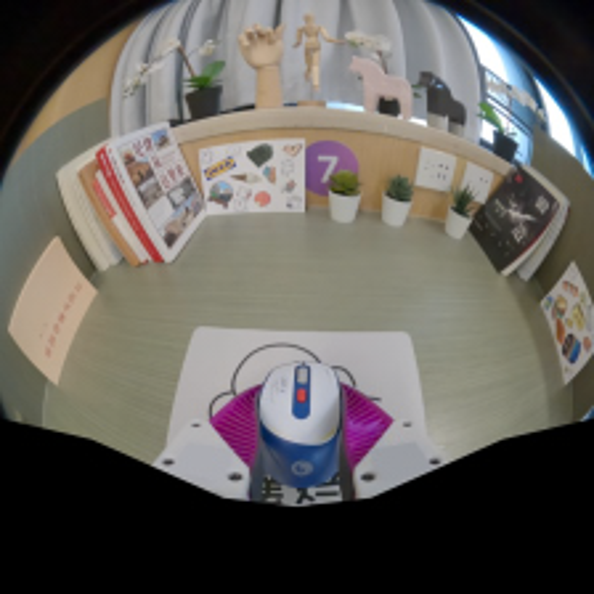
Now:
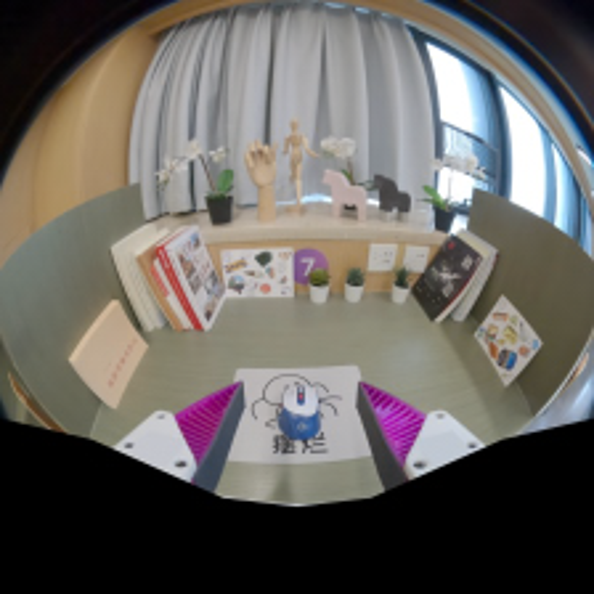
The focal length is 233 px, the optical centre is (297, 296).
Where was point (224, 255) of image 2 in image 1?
[203, 156]
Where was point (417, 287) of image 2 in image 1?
[476, 222]
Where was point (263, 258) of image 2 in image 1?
[260, 155]
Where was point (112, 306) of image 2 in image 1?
[52, 245]
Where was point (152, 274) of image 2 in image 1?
[94, 189]
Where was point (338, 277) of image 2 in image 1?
[372, 186]
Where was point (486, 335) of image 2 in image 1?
[554, 308]
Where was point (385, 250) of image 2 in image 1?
[440, 161]
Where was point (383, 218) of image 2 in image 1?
[433, 125]
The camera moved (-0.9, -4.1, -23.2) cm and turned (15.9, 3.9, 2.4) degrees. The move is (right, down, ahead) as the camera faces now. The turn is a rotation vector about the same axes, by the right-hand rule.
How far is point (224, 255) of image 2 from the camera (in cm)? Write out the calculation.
Same point in image 1: (203, 156)
Lens distortion: too large to triangulate
Estimated depth: about 65.2 cm
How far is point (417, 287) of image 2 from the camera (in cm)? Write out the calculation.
Same point in image 1: (476, 222)
Lens distortion: too large to triangulate
Estimated depth: about 68.9 cm
